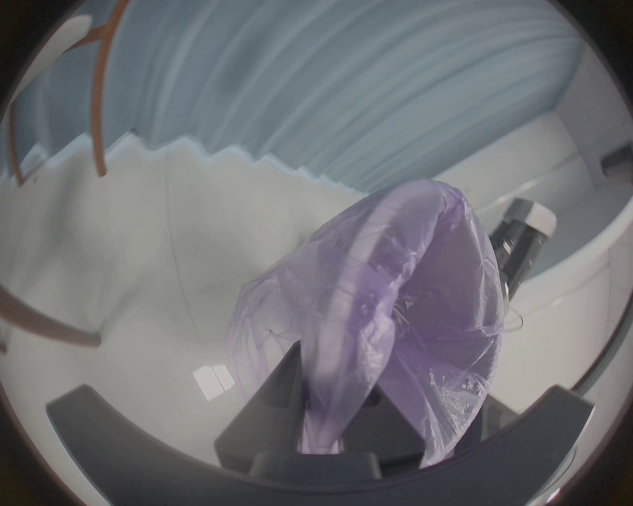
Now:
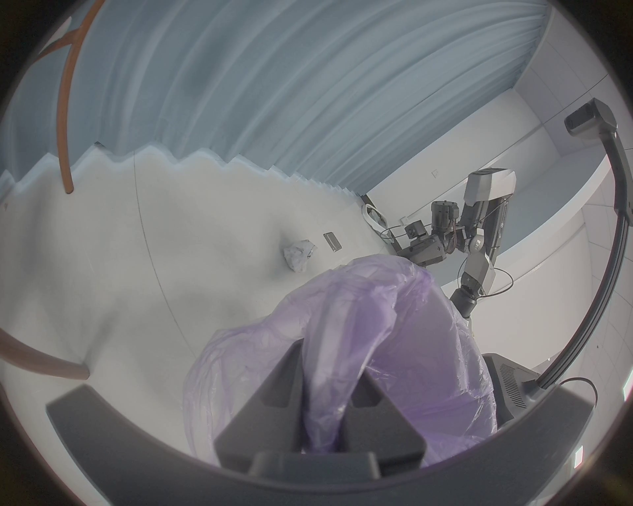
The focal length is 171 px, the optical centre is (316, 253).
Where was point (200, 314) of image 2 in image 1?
[212, 302]
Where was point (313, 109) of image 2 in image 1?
[347, 114]
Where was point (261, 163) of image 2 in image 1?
[291, 162]
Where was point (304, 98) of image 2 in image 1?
[338, 103]
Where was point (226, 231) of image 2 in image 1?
[248, 227]
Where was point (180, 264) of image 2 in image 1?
[200, 254]
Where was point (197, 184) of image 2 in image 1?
[226, 179]
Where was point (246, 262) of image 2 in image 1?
[262, 259]
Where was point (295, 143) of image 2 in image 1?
[327, 146]
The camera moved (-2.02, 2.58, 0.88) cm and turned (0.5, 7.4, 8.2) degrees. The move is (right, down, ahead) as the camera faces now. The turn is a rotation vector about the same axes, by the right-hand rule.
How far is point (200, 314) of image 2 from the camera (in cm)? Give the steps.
In image 1: (212, 302)
Lens distortion: too large to triangulate
Depth by eye: about 33.5 cm
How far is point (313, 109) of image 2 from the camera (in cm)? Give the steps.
In image 1: (347, 114)
Lens distortion: too large to triangulate
Depth by eye: about 58.4 cm
